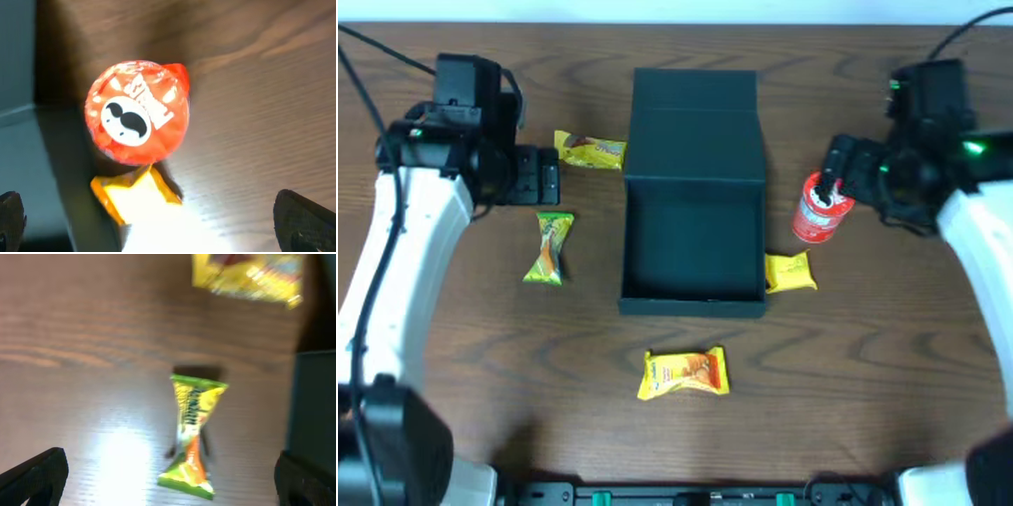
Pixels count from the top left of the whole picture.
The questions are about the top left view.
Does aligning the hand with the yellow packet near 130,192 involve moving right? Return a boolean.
False
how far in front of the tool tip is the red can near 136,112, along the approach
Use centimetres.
9.1 cm
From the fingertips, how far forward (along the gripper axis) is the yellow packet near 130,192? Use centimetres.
13.5 cm
